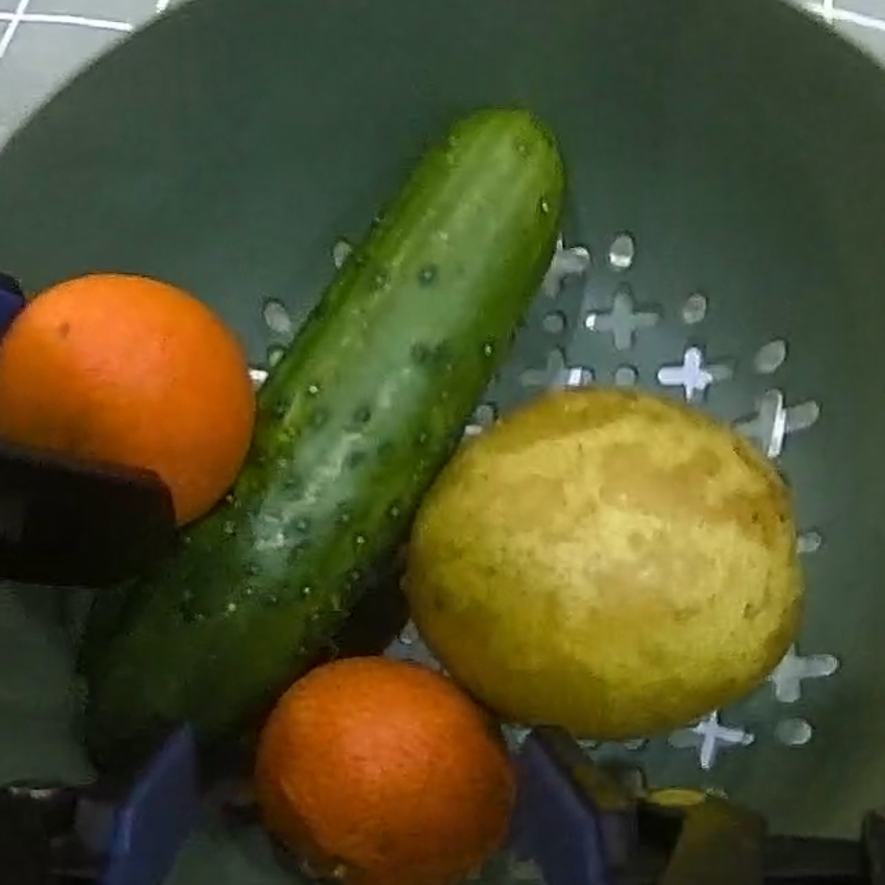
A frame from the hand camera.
Q1. Someone behind the camera is looking at the long bumpy green cucumber. Which way should they turn their head to see the big round yellow-green fruit at pixel (600, 558), right or left? Return JSON.
A1. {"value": "right"}

Q2. If y counts upward from the bottom of the image, does min(y of the long bumpy green cucumber, y of the big round yellow-green fruit at pixel (600, 558)) equal the y of the long bumpy green cucumber? Return JSON.
A2. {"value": "no"}

Q3. If you nudge a selection box from the big round yellow-green fruit at pixel (600, 558) to the long bumpy green cucumber on this image using arrow keys, do you press right or left? Return JSON.
A3. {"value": "left"}

